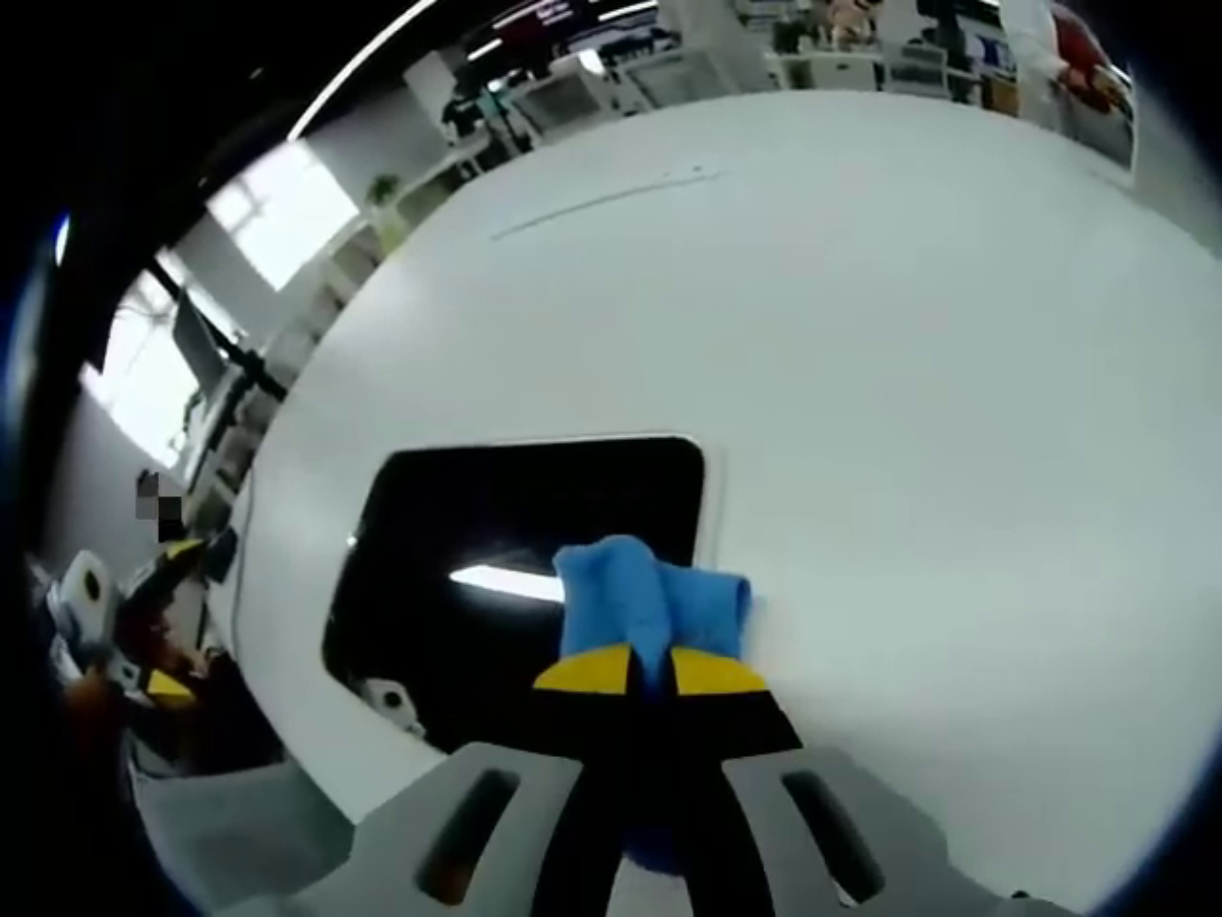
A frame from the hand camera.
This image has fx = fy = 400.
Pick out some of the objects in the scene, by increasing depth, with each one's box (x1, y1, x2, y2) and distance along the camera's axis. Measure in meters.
1. black tablet: [323, 436, 705, 751]; 0.172 m
2. green potted plant: [367, 174, 407, 254]; 2.689 m

